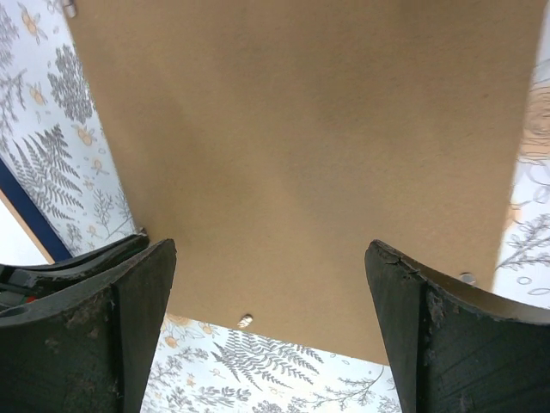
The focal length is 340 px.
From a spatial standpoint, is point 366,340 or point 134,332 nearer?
point 134,332

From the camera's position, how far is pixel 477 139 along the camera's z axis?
0.186 metres

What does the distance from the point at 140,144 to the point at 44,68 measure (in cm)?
11.1

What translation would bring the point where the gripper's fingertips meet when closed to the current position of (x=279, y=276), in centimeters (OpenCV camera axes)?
(0.7, 4.0, 13.5)

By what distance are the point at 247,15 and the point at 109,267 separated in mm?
214

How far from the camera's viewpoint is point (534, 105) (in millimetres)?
169

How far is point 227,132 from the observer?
0.808 ft

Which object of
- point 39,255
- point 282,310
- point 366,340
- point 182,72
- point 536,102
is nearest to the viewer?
point 536,102

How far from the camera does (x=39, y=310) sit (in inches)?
3.04

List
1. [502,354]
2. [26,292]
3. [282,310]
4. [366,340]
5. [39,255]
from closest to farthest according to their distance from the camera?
[502,354] < [26,292] < [366,340] < [282,310] < [39,255]

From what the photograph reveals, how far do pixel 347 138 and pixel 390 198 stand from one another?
1.89 inches

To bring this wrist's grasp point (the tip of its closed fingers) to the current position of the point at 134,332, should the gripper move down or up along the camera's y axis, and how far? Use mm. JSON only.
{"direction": "down", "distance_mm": 22}

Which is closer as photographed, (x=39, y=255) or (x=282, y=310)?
(x=282, y=310)

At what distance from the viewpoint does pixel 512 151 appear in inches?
7.14

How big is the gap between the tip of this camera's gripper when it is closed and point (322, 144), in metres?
0.099

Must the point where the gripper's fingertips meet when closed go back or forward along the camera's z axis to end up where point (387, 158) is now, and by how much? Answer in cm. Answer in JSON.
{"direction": "forward", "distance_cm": 5.9}

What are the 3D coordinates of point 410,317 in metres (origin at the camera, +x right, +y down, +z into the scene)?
(0.042, 0.033, 0.102)

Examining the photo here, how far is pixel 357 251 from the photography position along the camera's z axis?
245 millimetres

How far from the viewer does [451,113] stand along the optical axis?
0.607 feet

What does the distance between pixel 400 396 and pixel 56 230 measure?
0.417 metres

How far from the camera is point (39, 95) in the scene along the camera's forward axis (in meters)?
0.307

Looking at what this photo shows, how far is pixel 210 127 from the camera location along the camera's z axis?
250mm

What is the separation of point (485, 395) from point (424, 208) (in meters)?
0.155

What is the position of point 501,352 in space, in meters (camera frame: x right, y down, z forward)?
(0.042, 0.027, 0.062)

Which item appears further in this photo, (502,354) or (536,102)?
(536,102)

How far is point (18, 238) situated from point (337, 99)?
46.1cm

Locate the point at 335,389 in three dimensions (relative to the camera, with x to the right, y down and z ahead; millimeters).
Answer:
(60, 177, 326)
